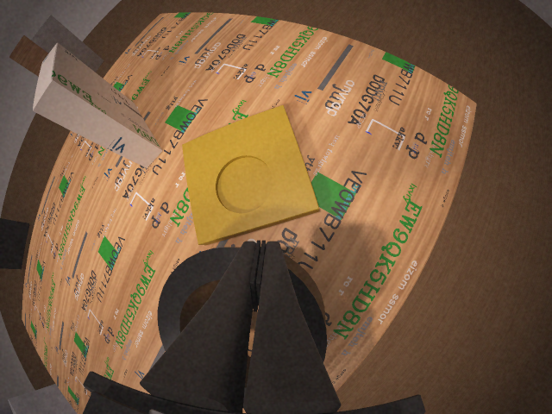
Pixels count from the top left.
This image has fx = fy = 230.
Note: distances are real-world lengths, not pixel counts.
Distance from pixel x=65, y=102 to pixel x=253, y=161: 156 mm
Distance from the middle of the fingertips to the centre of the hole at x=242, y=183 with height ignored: 60 mm
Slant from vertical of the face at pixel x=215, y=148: 90°
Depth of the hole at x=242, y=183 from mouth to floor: 4 mm
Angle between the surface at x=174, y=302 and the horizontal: 0°
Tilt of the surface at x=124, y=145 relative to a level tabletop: 90°
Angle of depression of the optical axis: 76°
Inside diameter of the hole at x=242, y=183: 46 mm
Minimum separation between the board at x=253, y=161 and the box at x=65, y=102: 34 mm
